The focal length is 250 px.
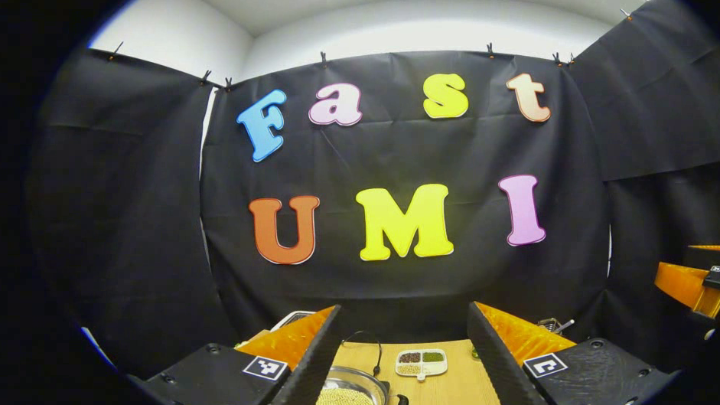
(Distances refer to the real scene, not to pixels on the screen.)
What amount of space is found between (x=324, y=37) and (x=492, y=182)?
1221 mm

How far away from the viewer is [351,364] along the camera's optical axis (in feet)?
1.96

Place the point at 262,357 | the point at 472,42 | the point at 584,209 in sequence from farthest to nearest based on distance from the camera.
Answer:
the point at 472,42, the point at 584,209, the point at 262,357

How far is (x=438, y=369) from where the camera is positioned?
0.50 m

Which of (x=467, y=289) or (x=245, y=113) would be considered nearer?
(x=467, y=289)

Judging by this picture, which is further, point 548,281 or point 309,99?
point 309,99

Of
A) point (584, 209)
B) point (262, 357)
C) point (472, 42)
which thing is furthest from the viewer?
point (472, 42)

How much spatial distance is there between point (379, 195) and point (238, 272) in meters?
0.67

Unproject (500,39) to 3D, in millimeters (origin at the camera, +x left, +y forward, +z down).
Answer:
(-603, 762, -888)

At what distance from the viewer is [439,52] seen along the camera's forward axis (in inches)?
32.25

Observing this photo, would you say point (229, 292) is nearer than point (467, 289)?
No

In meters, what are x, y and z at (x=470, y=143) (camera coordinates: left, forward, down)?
(-0.384, 0.783, -0.242)

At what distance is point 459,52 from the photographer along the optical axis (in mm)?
802

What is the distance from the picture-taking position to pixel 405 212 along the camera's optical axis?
32.39 inches

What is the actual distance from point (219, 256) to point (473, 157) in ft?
3.58

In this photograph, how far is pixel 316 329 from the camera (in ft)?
0.38

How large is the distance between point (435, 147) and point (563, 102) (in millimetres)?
632

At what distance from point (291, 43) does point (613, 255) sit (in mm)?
2025

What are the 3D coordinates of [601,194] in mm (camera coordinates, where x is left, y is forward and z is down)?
(-940, 617, -36)

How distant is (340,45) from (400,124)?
67.7 centimetres

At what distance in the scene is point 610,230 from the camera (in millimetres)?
586

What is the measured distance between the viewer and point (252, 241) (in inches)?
36.14

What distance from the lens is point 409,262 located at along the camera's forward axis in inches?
31.79
